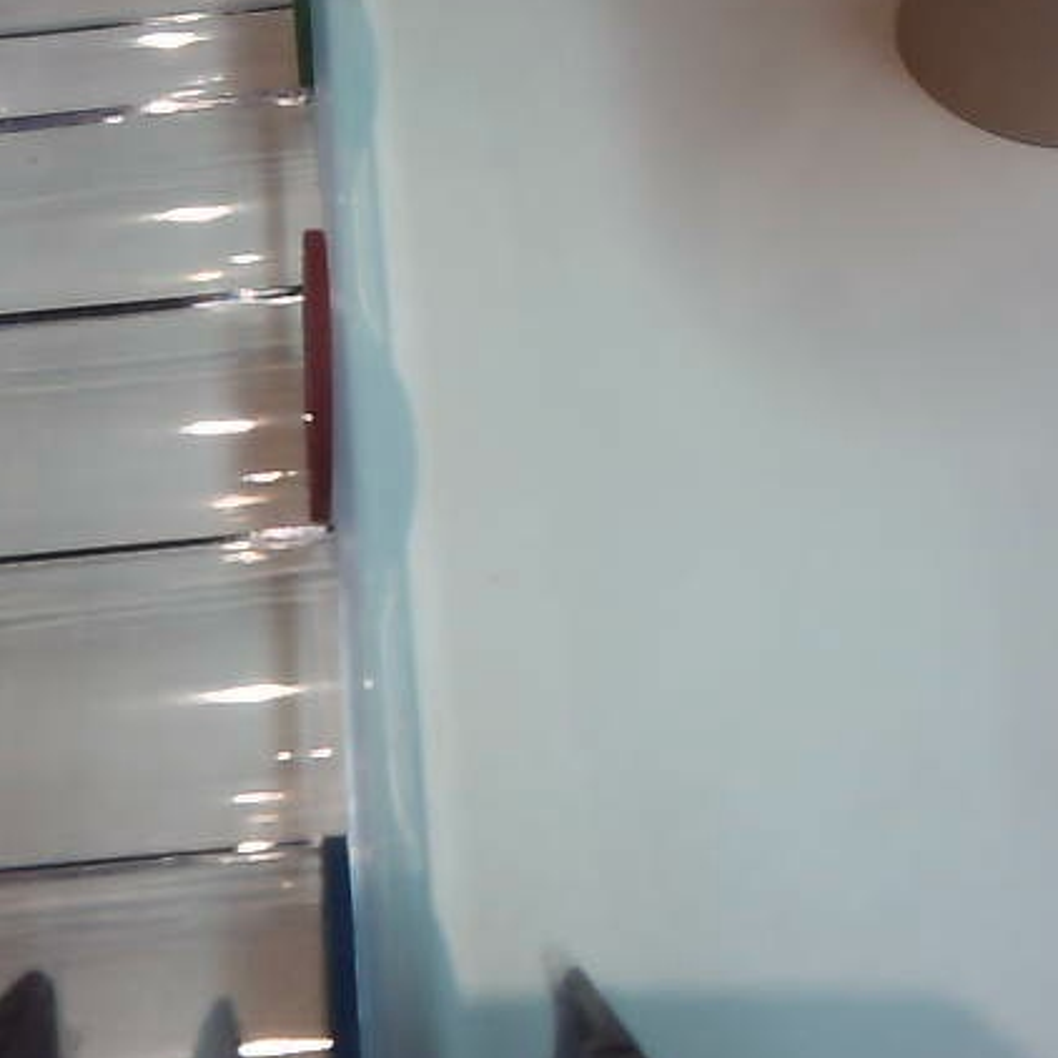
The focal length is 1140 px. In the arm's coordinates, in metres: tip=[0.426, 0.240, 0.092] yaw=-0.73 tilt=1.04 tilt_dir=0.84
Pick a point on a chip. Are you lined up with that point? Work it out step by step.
Chip: pixel (342, 984)
Spot straight below the gripper: (343, 1018)
Error right in the picture ≈ -0.001 m
Error up in the picture ≈ 0.004 m
Picture right, in the arm's axes = (cos(yaw), sin(yaw)) = (cos(-0.73), sin(-0.73)) = (0.745, -0.667)
Picture up, in the arm's axes = (-sin(yaw), cos(yaw)) = (0.667, 0.745)
Move = error right × picture right + error up × picture up = -0.001 × (0.745, -0.667) + 0.004 × (0.667, 0.745) = (0.002, 0.004) m
New position = tip + move = (0.426, 0.240) + (0.002, 0.004) = (0.428, 0.244) m
Length of the move = √(0.002² + 0.004²) = 0.004 m
Lined up (within 0.02 m)? 0.004 < 0.02, so yes
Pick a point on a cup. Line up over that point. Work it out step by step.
Cup: pixel (1051, 31)
Spot straight below the gripper: (343, 1018)
Error right in the picture ≈ 0.106 m
Error up in the picture ≈ 0.142 m
Picture right, in the arm's axes = (cos(yaw), sin(yaw)) = (cos(-0.73), sin(-0.73)) = (0.745, -0.667)
Picture up, in the arm's axes = (-sin(yaw), cos(yaw)) = (0.667, 0.745)
Move = error right × picture right + error up × picture up = 0.106 × (0.745, -0.667) + 0.142 × (0.667, 0.745) = (0.174, 0.035) m
New position = tip + move = (0.426, 0.240) + (0.174, 0.035) = (0.600, 0.275) m
Length of the move = √(0.174² + 0.035²) = 0.177 m
Lined up before the move (within 0.02 m)? 0.177 ≥ 0.02, so no
